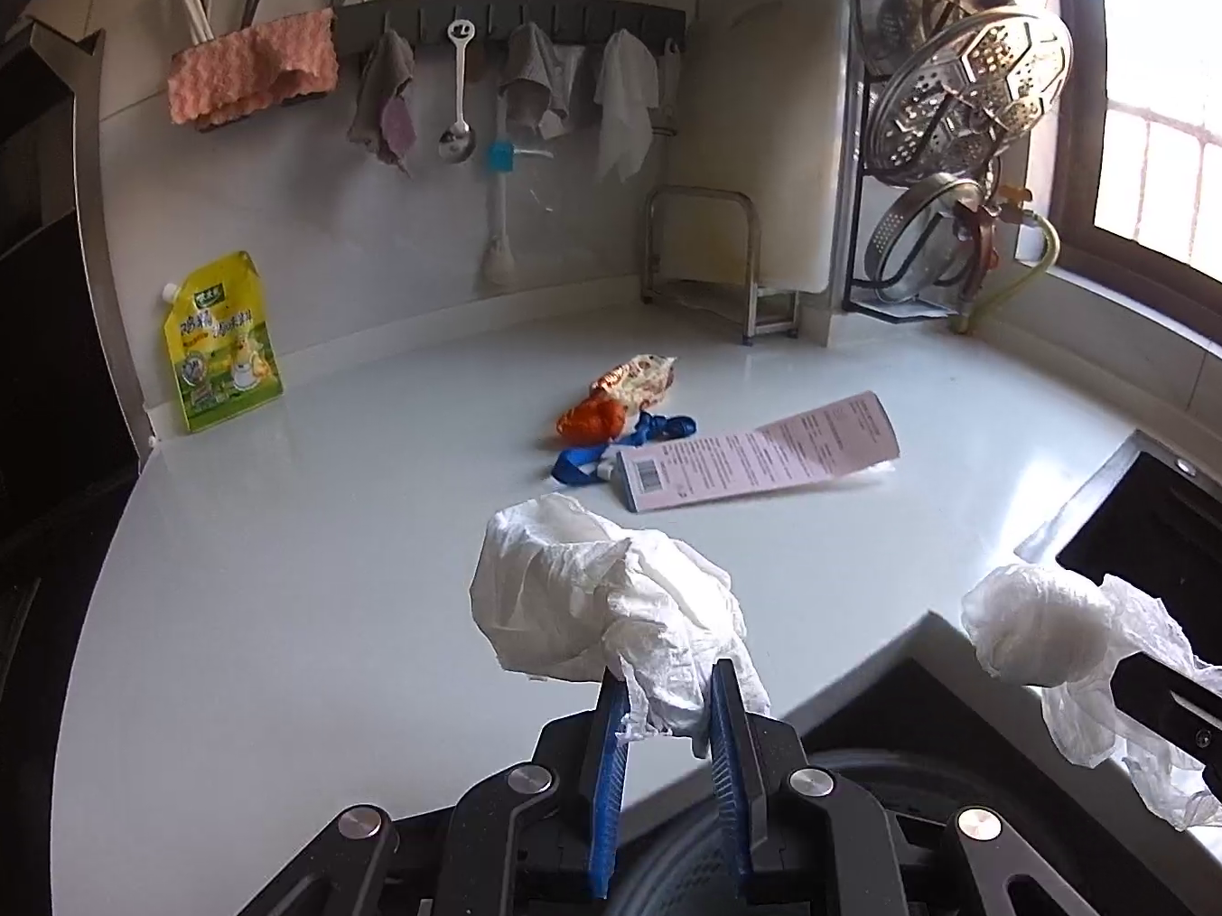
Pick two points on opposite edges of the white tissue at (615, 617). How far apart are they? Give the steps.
True span ≈ 7.7 cm
Edge pixels: (483, 543), (767, 703)
Apparent span = √((767 - 483)² + (703 - 543)²) = 326 px
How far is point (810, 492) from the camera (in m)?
0.352
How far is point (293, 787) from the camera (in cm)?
17.4
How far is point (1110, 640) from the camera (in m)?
0.124
